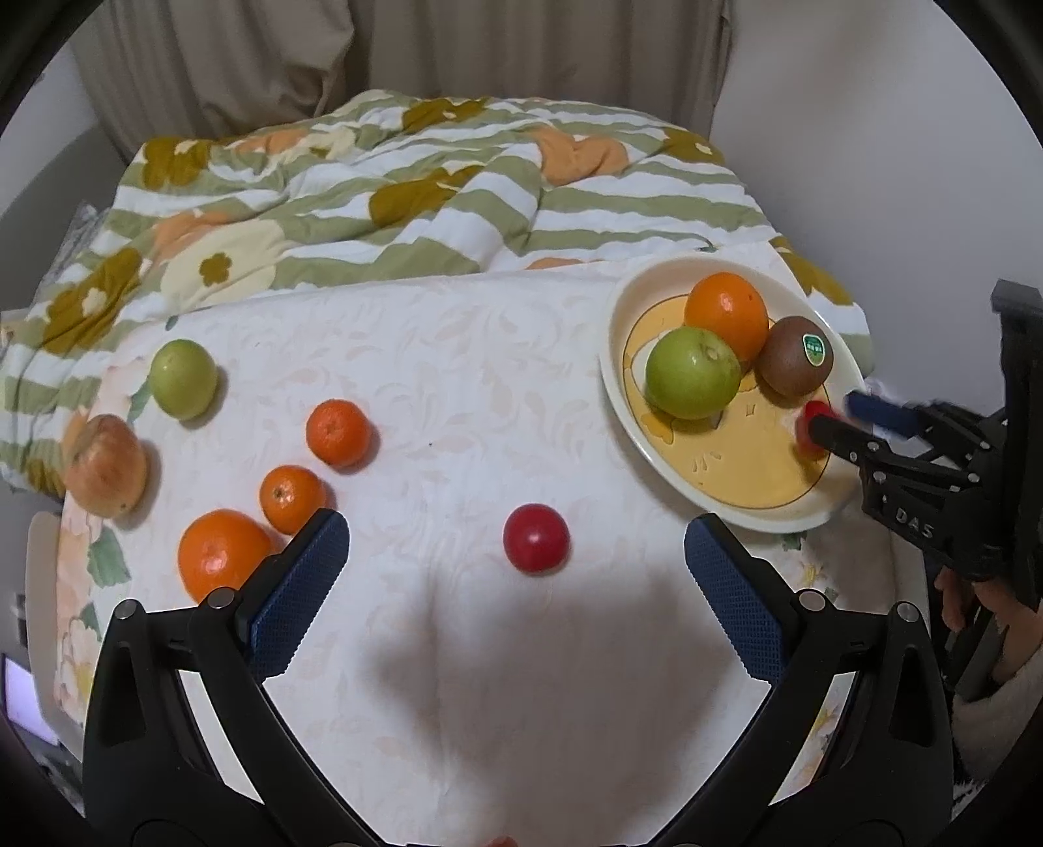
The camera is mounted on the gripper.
Does the large orange near (722, 304) fall inside the right half of the frame?
=> yes
If you cut the photo vertically between the tomato near (534, 530) and the green apple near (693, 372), would the green apple be on the left-hand piece?
=> no
If this photo were rotated a quarter turn counterclockwise, would the large orange near (722, 304) end up below or above the tomato near (534, 530)?
=> above
Which side of the photo, top or bottom, should a crop start from so that the green apple disappears before the tomato near (534, 530)?
=> top
If the photo were flipped horizontally, which side would the green apple be on, right or left?
=> left
